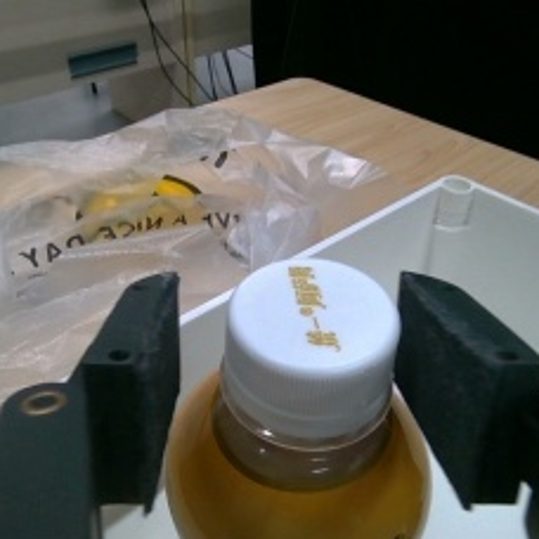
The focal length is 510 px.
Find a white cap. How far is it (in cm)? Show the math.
Pixel: (313, 313)
Endpoints: (227, 337), (393, 361)
Size in pixels = √((393 − 227)² + (361 − 337)²) = 168 px
Real size ≈ 2.6 cm
Depth = focal length × real size / size in pixels = 510 × 2.6 / 168 = 7.9 cm
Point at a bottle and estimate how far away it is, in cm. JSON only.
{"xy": [299, 459], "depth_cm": 8.2}
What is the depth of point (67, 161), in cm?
33.7
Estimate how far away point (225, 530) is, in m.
0.087
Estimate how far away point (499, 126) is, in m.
1.209
